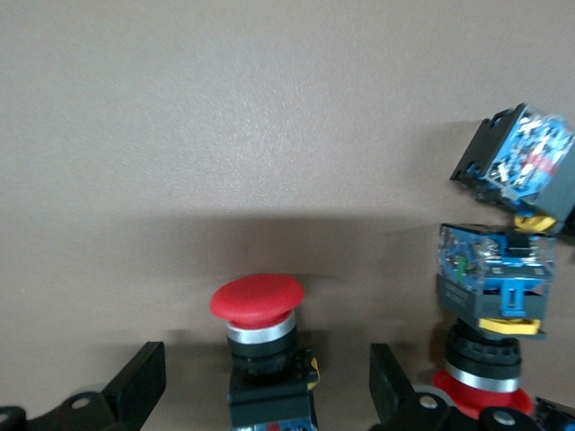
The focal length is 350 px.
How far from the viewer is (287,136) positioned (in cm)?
15.6

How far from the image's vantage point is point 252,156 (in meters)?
0.156

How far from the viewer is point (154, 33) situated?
14.9cm

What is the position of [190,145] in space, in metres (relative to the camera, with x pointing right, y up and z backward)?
(-0.044, 0.033, -0.154)

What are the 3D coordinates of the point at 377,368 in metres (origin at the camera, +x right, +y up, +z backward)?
(0.034, -0.058, -0.135)

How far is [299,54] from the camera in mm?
153

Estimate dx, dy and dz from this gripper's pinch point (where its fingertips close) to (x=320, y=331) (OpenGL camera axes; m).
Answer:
(0.025, 0.009, 0.000)

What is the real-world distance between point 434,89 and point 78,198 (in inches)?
6.58

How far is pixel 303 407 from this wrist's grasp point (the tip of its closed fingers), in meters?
0.033

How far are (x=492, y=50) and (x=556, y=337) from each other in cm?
14.1

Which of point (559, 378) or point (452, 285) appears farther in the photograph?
point (559, 378)

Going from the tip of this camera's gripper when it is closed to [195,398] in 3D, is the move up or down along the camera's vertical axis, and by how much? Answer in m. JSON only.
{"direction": "down", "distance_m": 0.023}

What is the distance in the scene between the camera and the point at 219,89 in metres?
0.152

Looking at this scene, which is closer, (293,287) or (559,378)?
(293,287)

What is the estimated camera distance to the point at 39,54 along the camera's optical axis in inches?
5.82

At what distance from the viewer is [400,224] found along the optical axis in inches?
6.36

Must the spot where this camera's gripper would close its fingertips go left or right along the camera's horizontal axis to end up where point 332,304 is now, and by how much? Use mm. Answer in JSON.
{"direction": "right", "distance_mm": 30}

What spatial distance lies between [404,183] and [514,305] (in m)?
0.066

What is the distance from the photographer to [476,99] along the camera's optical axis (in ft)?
0.517

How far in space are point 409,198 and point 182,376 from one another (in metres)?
0.135

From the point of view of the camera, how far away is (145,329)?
16.1 centimetres

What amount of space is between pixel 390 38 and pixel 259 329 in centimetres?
13.7

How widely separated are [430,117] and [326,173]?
54mm

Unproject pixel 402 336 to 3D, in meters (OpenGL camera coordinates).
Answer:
(0.054, -0.056, -0.167)
